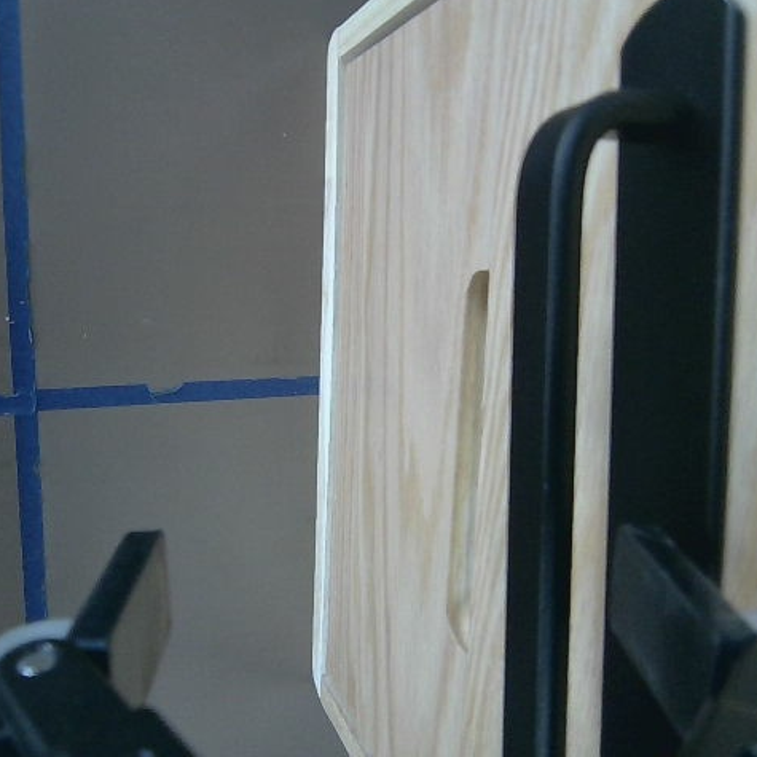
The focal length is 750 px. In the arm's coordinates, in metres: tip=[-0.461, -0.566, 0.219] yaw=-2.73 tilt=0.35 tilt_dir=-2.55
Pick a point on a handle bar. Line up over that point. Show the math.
Handle bar: pixel (537, 469)
Spot straight below the gripper: (218, 395)
Error right in the image ≈ 0.019 m
Error up in the image ≈ 0.022 m (as if seen from straight overhead; perspective puts the point's pixel below the landing spot)
Image right, in the arm's axes = (cos(yaw), sin(yaw)) = (cos(-2.73), sin(-2.73)) = (-0.916, -0.400)
Image up, in the arm's axes = (-sin(yaw), cos(yaw)) = (0.400, -0.916)
Move = error right × image right + error up × image up = 0.019 × (-0.916, -0.400) + 0.022 × (0.400, -0.916) = (-0.009, -0.028) m
New position = tip + move = (-0.461, -0.566) + (-0.009, -0.028) = (-0.470, -0.594) m
Length of the move = √((-0.009)² + (-0.028)²) = 0.029 m
Lined up already (within 0.02 m)? 0.029 ≥ 0.02, so no
